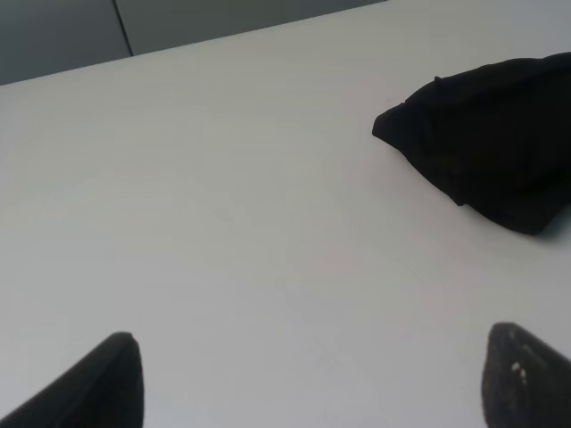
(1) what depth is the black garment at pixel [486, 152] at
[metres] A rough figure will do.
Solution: 0.44 m
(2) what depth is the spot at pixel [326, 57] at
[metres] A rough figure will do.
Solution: 0.64 m
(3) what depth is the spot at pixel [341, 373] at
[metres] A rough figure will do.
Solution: 0.39 m
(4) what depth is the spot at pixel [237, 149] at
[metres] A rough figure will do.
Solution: 0.55 m
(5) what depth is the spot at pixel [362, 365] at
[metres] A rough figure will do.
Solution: 0.39 m
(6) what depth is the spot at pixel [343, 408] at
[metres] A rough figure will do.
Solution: 0.37 m
